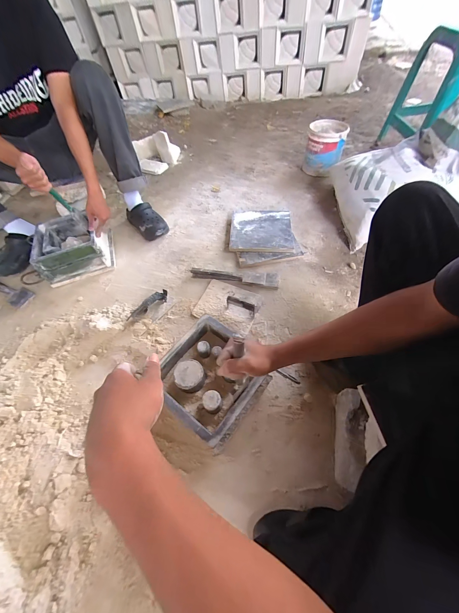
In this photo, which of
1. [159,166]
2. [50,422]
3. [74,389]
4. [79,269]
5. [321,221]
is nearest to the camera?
[50,422]

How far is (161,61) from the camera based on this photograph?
169.2 cm

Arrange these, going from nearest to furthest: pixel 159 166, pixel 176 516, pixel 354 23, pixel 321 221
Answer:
1. pixel 176 516
2. pixel 321 221
3. pixel 159 166
4. pixel 354 23

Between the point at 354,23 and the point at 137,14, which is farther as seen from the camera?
the point at 354,23

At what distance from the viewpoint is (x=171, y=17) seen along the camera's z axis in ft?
4.841

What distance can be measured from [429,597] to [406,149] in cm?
116.9

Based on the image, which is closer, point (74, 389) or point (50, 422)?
point (50, 422)

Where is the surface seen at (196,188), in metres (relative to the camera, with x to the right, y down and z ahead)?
(-0.165, -0.584, 1.249)

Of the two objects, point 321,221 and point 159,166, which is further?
point 159,166

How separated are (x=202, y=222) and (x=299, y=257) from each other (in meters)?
0.450

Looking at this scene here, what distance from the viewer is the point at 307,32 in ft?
6.061

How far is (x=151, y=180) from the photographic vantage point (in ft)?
4.323

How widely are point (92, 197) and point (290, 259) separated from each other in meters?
0.734

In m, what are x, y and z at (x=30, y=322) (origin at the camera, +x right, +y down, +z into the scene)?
(-0.696, 0.056, 0.880)

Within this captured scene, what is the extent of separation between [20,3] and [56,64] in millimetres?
118

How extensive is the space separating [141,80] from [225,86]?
60.2cm

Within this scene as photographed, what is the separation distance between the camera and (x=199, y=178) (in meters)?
1.318

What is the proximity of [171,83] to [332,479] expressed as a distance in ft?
7.977

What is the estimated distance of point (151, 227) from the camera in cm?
98.3

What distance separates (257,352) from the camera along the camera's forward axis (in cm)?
43.0

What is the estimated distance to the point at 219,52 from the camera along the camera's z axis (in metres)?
1.674

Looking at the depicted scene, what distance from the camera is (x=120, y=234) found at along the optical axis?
1057 millimetres

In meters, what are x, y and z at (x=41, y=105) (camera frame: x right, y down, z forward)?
(-0.598, -0.638, 0.798)
